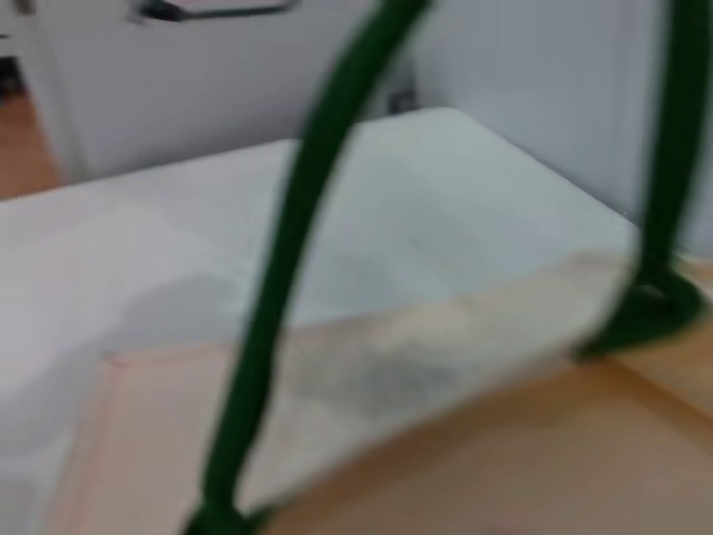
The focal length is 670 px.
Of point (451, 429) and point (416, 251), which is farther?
point (416, 251)

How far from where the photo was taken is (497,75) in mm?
718

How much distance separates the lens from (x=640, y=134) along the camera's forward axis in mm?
530

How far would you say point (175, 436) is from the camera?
0.415m

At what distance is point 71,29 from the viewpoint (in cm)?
71.9

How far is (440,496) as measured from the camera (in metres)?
0.369

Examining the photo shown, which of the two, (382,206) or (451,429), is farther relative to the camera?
(382,206)

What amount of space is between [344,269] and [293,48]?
391mm

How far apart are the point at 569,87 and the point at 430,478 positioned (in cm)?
38.5

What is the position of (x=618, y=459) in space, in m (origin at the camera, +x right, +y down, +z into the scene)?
(0.141, 0.106, 0.377)

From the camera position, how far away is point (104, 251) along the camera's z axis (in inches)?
24.07

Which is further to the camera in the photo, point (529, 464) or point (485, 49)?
point (485, 49)

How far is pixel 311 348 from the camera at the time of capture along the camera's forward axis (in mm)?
473

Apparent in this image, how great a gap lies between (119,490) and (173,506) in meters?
0.036

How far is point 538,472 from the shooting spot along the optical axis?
0.377 metres

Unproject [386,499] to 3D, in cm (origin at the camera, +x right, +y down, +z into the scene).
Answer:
(1.2, 12.6, 37.1)

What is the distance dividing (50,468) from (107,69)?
0.497 metres
